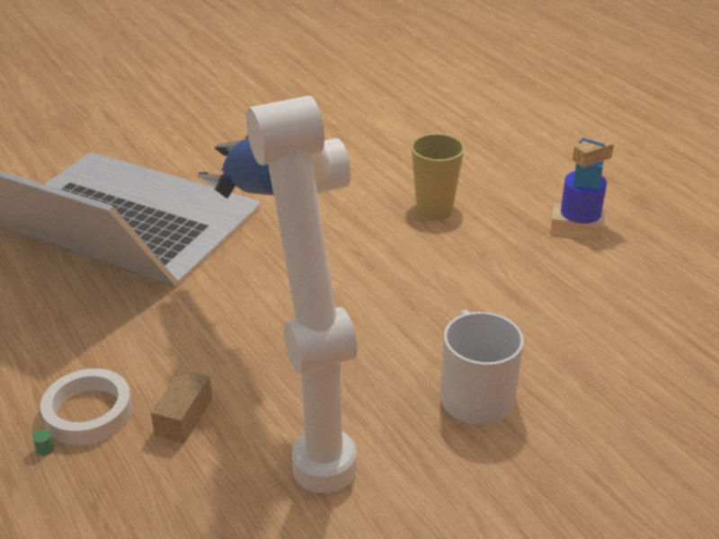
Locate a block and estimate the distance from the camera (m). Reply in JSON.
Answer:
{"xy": [592, 152], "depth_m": 1.346}

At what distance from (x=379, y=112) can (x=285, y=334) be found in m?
0.85

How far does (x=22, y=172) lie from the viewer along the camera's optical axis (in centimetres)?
157.9

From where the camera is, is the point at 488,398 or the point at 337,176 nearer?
the point at 337,176

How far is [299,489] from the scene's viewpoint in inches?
41.65

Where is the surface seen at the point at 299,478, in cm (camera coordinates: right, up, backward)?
(-6.5, -22.6, -105.1)

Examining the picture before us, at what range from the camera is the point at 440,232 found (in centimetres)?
144.1

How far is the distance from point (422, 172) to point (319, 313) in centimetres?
53.0

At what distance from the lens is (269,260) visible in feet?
4.55

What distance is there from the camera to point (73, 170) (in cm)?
156.0

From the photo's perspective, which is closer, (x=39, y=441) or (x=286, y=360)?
(x=39, y=441)

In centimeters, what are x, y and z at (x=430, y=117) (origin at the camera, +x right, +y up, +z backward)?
(12.5, 26.9, -172.0)

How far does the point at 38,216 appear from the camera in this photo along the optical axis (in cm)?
131.0

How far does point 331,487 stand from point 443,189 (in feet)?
1.77

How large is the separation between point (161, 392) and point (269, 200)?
16.96 inches

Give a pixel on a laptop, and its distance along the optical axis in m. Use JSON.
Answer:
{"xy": [144, 201], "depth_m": 1.487}

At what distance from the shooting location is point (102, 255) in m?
1.35

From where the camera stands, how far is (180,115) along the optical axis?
68.06 inches

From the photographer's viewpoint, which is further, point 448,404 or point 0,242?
point 0,242
